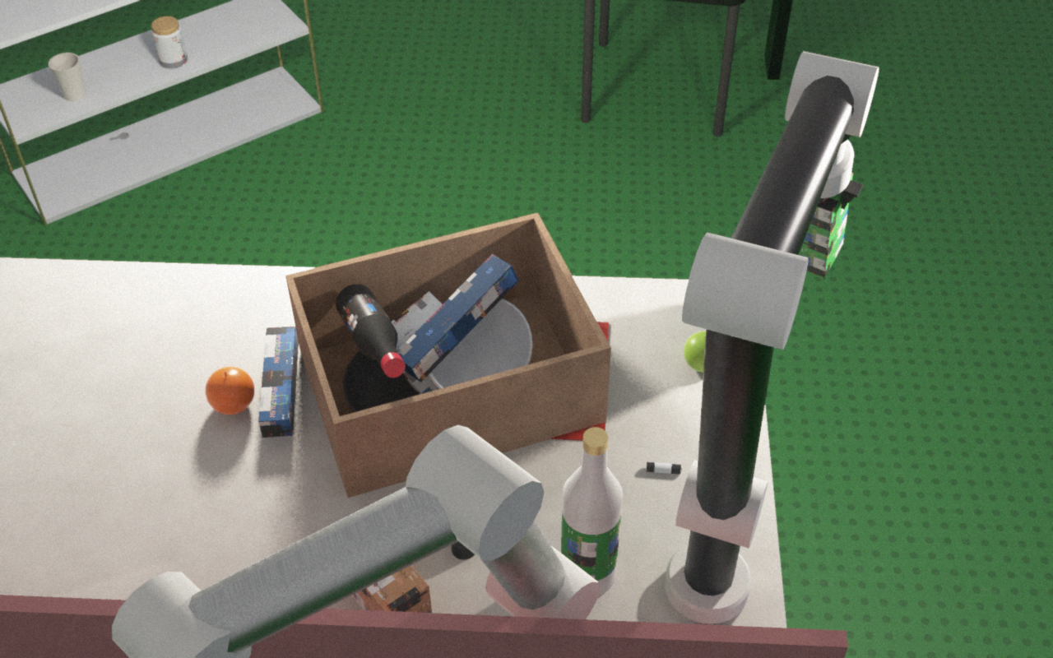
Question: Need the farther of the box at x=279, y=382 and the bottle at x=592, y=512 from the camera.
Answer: box

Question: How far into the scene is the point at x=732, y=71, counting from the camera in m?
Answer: 3.89

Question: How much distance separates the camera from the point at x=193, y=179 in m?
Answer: 3.56

